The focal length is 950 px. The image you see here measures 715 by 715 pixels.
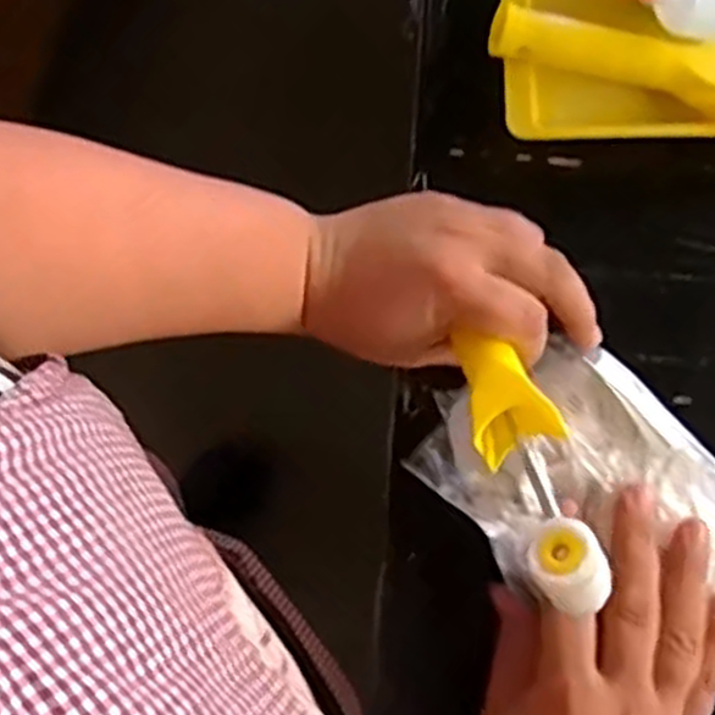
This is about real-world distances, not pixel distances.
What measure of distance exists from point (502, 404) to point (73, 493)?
19.5cm

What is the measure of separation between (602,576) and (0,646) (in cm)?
20.5

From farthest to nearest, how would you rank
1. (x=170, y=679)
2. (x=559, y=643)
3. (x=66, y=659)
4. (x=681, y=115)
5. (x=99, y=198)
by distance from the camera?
(x=681, y=115) → (x=559, y=643) → (x=99, y=198) → (x=170, y=679) → (x=66, y=659)

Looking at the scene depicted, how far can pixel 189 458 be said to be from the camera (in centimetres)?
129.8

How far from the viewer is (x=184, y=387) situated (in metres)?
1.267

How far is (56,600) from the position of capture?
0.728ft

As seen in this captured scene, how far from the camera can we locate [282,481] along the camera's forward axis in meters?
1.312

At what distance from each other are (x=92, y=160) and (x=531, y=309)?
197mm

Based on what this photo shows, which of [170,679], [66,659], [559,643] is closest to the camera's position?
[66,659]

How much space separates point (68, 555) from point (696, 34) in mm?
397

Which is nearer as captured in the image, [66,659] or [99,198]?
[66,659]

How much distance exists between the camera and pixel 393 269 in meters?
0.420

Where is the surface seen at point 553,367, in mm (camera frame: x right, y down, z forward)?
(96, 4, 465)

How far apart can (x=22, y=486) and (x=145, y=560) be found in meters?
0.040

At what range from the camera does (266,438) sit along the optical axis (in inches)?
51.25

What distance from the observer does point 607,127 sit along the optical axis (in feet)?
1.607

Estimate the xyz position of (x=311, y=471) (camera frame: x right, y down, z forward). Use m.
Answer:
(-0.062, 0.151, 1.308)

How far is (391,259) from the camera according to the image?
16.59 inches

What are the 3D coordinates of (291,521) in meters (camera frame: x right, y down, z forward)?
(-0.090, 0.219, 1.317)

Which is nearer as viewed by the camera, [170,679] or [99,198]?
[170,679]

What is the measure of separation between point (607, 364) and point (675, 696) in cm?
14.6

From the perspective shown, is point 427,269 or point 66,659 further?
point 427,269

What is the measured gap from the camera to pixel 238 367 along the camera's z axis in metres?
1.270
